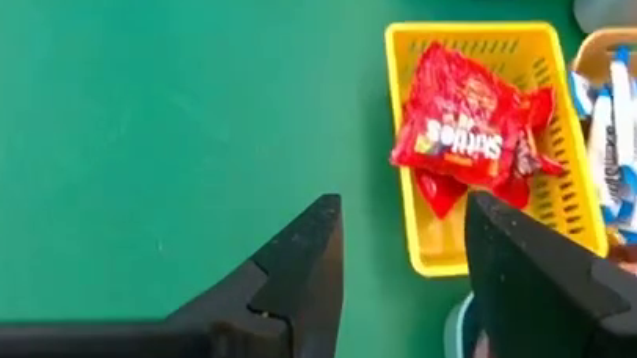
> Sideways, where's the yellow basket seen at (516, 47) compared to the fingertips? Reply in plain English.
Around 3.9 inches right.
> How far forward is the yellow basket seen at (516, 47), measured from the fingertips along where the gripper points? Reply in plain English.
9.8 inches more.
